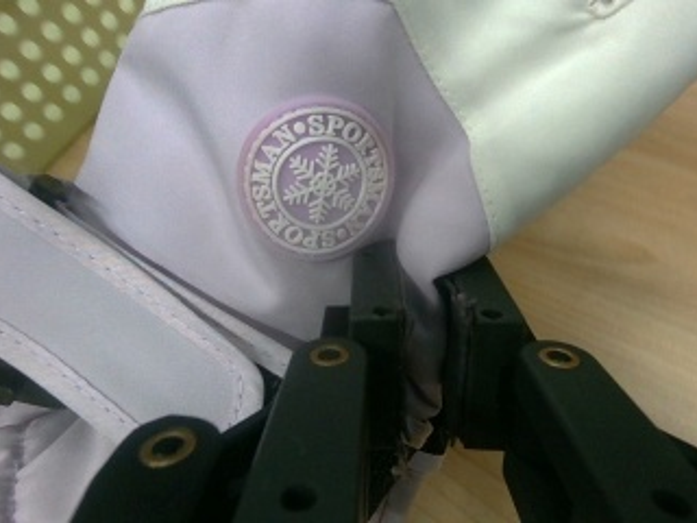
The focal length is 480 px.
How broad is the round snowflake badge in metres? 0.029
